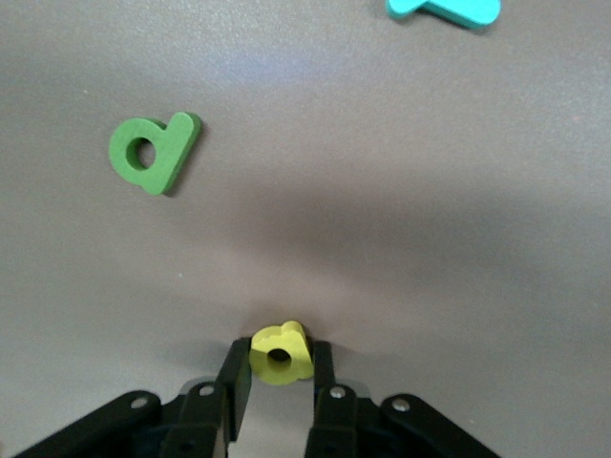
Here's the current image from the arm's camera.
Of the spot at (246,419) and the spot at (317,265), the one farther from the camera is the spot at (246,419).
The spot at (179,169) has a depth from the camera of 135 millimetres.
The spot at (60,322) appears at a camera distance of 162 millimetres.
